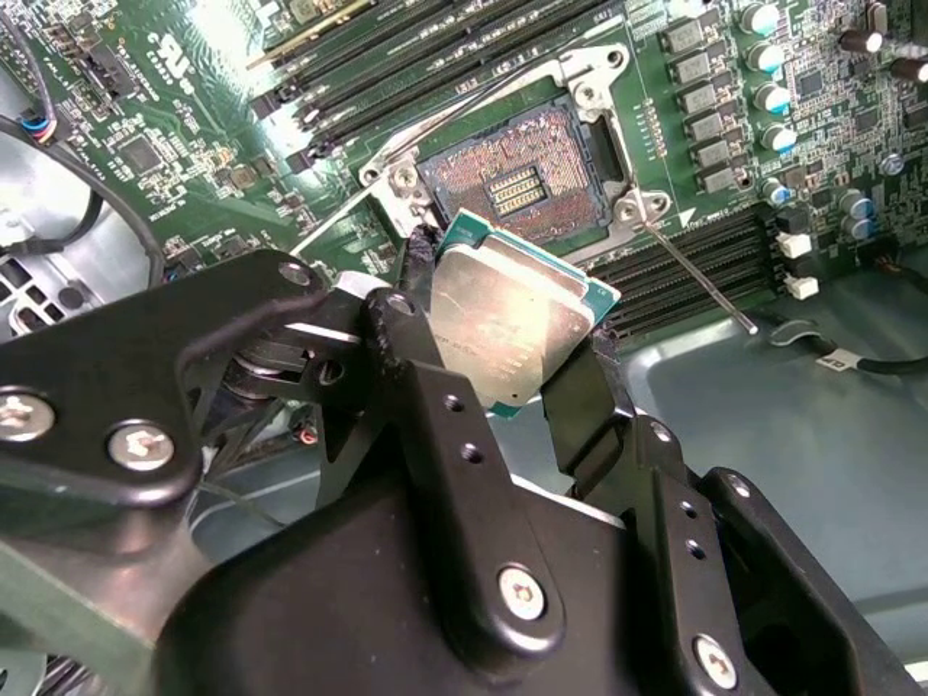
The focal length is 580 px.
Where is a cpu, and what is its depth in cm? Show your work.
Pixel: (511, 324)
Opposite edges: (434, 286), (567, 357)
Size in pixels = √((567 - 434)² + (357 - 286)²) = 151 px
Actual size ≈ 3.9 cm
Depth = focal length × actual size / size in pixels = 580 × 3.9 / 151 = 15.0 cm
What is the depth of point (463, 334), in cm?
14.7
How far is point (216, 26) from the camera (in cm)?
18.7
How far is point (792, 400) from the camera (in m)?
0.207
